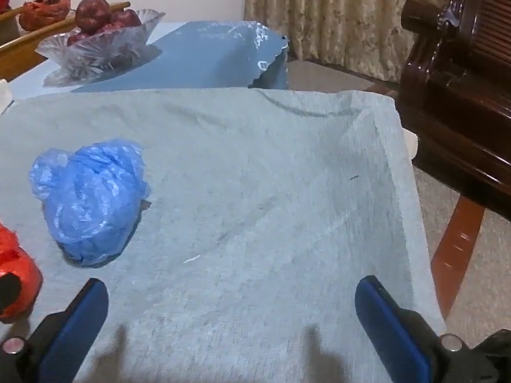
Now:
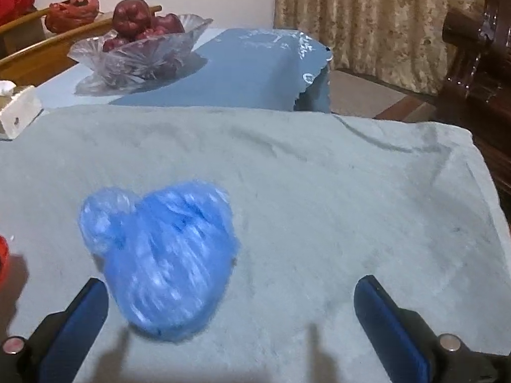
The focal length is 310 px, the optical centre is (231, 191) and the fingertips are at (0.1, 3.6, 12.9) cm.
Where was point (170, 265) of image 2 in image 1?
[85, 195]
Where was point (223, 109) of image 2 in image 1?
[161, 90]
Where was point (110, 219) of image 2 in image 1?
[52, 171]
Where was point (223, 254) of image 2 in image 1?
[130, 191]
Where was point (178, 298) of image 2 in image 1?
[89, 220]
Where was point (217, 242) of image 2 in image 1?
[125, 181]
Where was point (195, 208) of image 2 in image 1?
[111, 156]
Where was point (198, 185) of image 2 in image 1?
[118, 141]
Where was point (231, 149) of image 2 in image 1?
[163, 122]
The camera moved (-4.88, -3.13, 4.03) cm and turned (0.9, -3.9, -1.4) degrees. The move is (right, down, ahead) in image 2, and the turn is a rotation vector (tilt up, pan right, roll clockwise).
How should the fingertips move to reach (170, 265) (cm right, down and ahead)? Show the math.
In image 1: (85, 195)
Lens distortion: large, but it mostly cancels out here
Corrected for the turn = (85, 195) rotated by (-0.9, 3.9, 1.4) degrees = (110, 196)
Parallax in y = 196 - 265 = -69 px
Pixels from centre = 196 - 191 = 5 px
Depth = (focal length × move down - pixels from centre × move ahead) / parallax = (310 × (-3.13) - 5 × 4.03) / (-69) = (-970.3 - 20.15) / (-69) = -990.45 / (-69) = 14.4 cm
Right of the camera = (x - centre x) × depth / focal length = (170 - 231) × 14.4 / 310 = -2.8 cm
Down from the camera = (y - centre y) × depth / focal length = (265 - 191) × 14.4 / 310 = 3.4 cm
Offset = (right, down, depth) - fingertips = (-2.8, 3.4, 14.4) - (0.1, 3.6, 12.9) = (-2.9, -0.2, 1.5) cm
If I closed now, would that point be between the fingertips? maybe
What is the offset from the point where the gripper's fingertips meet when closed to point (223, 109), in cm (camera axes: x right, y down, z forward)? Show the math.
In image 1: (161, 90)
Lens distortion: too large to triangulate
Depth ≈ 32.6 cm
Right of the camera ≈ -0.9 cm
Down from the camera ≈ -8.9 cm
Offset = (right, down, depth) - fingertips = (-0.9, -8.9, 32.6) - (0.1, 3.6, 12.9) = (-1.0, -12.5, 19.7) cm
If I closed now, would that point be between the fingertips? no
